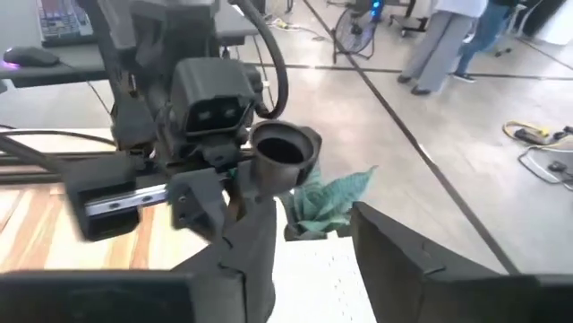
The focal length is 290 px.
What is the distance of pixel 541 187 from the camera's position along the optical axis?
2.217 meters

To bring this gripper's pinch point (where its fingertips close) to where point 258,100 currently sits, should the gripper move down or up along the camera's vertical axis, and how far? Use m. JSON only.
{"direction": "up", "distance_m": 0.063}

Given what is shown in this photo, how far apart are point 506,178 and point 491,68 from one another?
2287mm

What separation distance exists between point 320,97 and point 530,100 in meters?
2.533

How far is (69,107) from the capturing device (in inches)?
79.84

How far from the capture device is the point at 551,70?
4028 millimetres

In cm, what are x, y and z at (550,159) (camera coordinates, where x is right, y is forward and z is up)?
(229.2, 250.4, 2.9)

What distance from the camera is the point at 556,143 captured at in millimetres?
2701

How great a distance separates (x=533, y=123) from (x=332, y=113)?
213.1cm

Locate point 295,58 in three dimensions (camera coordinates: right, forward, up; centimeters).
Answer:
(10.0, 317.0, 113.2)

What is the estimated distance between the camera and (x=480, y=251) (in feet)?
5.573

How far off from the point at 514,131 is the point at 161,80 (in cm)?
340.5

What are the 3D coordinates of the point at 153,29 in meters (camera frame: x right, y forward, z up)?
(-0.098, 0.212, 0.098)

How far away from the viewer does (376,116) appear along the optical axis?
258.1 cm

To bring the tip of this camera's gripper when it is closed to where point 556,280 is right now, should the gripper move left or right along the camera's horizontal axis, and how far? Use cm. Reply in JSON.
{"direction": "right", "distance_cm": 2.2}

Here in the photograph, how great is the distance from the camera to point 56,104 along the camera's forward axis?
2024mm

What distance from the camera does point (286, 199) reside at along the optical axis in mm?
467

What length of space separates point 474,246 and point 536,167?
4.116 ft

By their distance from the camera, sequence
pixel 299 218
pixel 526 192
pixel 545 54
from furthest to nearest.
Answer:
1. pixel 545 54
2. pixel 526 192
3. pixel 299 218

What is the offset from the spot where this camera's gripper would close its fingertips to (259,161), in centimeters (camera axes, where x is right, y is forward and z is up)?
(-2.9, 8.9, 2.0)

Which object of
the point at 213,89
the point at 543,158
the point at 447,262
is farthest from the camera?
the point at 543,158

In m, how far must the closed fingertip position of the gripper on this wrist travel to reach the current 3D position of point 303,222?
0.348

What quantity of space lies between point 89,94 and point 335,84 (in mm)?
2117

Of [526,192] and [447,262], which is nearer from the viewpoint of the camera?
[447,262]

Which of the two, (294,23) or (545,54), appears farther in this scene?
(545,54)

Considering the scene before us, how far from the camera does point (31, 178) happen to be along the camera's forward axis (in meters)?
0.597

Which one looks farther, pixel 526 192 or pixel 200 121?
pixel 526 192
